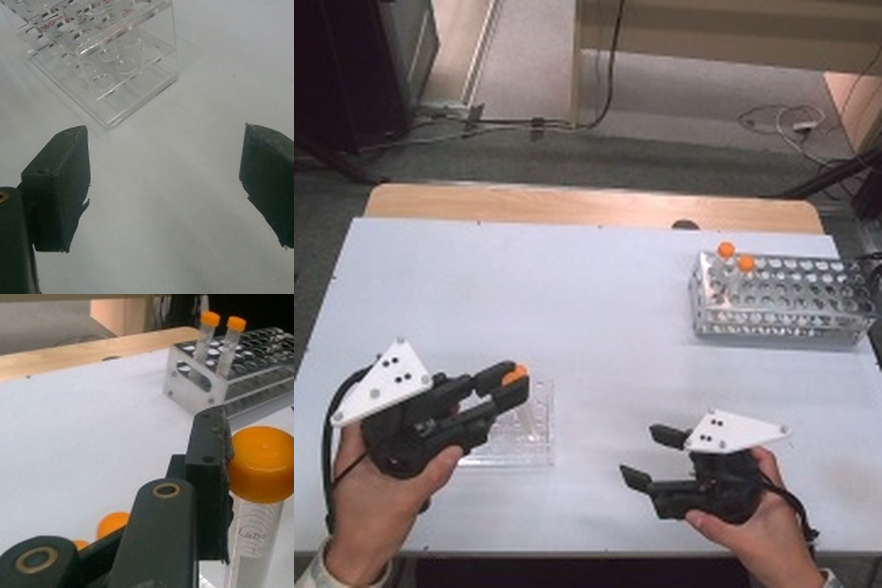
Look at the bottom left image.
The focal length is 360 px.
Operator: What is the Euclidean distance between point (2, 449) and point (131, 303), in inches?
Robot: Roughly 64.1 in.
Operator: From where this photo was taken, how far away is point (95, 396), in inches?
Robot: Roughly 18.9 in.
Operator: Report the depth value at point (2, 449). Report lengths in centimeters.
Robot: Roughly 38.6 cm.
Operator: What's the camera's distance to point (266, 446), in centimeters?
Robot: Roughly 9.9 cm.
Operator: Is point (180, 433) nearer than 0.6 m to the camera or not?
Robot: Yes.
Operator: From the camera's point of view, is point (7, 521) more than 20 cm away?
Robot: Yes.
